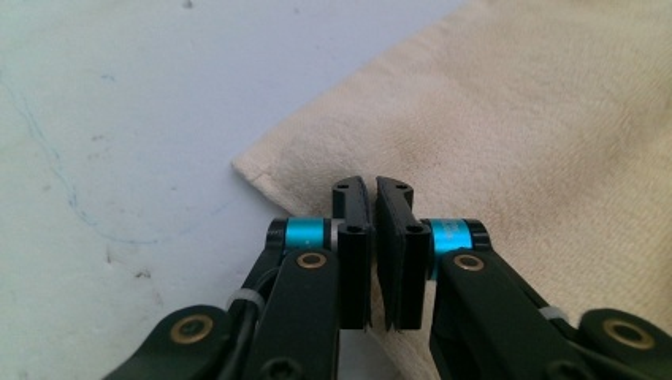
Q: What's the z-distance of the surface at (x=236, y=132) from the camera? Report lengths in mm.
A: 143 mm from the camera.
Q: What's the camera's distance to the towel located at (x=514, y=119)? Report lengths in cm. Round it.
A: About 14 cm.
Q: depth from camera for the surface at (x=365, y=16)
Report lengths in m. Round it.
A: 0.17 m.
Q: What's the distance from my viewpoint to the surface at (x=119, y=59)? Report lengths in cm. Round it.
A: Around 16 cm.
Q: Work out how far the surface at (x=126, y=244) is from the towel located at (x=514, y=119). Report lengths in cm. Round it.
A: They're about 16 cm apart.
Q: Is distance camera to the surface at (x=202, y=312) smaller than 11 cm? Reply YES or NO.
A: YES
